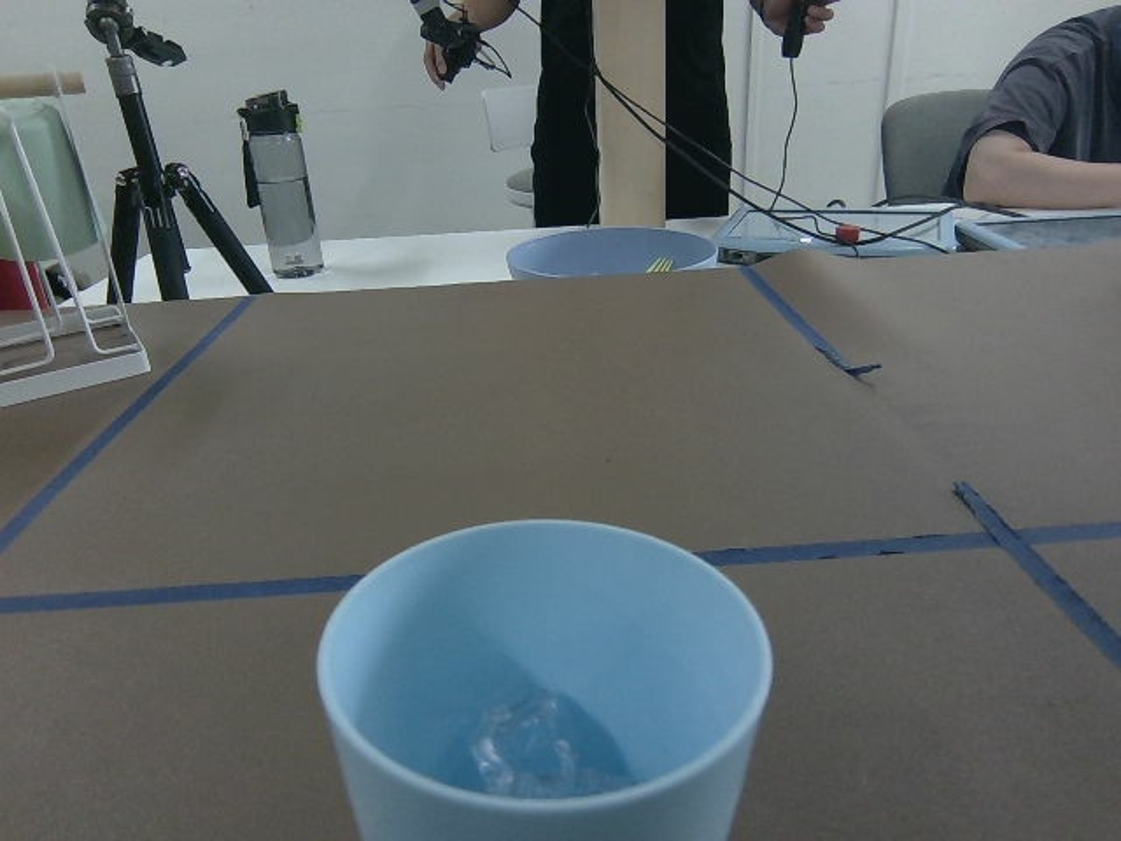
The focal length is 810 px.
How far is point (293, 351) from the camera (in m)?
0.536
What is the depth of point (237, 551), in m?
0.327
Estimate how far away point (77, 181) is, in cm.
51.0
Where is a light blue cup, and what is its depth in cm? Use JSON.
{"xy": [605, 621], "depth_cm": 17.3}
